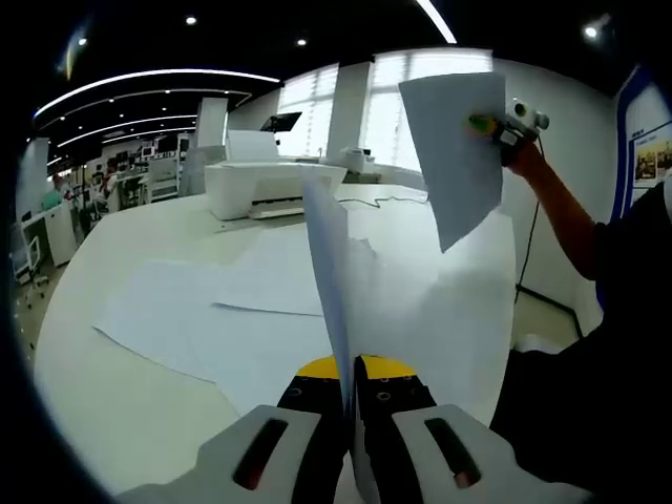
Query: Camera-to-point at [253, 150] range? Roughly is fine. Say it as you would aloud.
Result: seventy-three centimetres
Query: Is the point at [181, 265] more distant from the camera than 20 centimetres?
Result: yes
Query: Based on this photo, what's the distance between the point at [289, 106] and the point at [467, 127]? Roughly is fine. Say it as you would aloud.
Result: four hundred fifty-five centimetres
